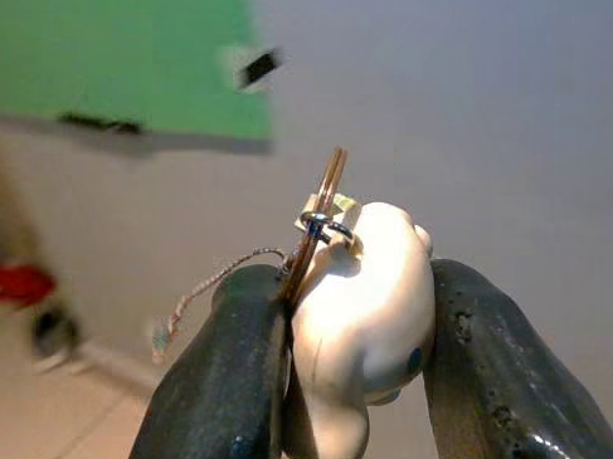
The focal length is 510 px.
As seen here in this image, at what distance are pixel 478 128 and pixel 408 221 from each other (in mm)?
378

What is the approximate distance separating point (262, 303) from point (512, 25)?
379 mm

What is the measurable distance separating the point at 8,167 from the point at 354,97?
0.76 metres

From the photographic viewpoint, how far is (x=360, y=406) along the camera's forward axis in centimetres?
7.5

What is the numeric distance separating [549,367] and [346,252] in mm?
32

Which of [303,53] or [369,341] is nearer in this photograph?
[369,341]

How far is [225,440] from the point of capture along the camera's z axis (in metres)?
0.06

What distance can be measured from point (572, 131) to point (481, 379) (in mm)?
387

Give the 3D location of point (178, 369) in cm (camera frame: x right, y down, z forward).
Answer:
(-1.6, 1.8, 6.6)

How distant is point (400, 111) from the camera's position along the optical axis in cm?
46.2

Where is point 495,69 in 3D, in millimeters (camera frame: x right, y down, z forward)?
(149, -126, 400)

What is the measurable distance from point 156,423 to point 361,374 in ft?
0.10

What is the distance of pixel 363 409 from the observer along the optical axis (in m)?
0.08

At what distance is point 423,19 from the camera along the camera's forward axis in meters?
0.41

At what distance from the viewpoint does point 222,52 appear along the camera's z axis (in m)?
0.54

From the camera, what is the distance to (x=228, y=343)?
6.6 cm

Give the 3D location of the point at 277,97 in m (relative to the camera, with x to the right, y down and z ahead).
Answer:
(-0.030, -0.136, 0.527)

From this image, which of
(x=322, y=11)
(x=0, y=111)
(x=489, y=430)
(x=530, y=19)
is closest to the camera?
(x=489, y=430)

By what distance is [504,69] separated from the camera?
39.7 centimetres

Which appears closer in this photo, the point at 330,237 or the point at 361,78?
the point at 330,237

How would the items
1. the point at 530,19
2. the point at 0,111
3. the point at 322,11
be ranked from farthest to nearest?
the point at 0,111
the point at 322,11
the point at 530,19

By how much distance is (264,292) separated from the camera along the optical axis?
0.08 m

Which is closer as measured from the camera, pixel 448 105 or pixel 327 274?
pixel 327 274
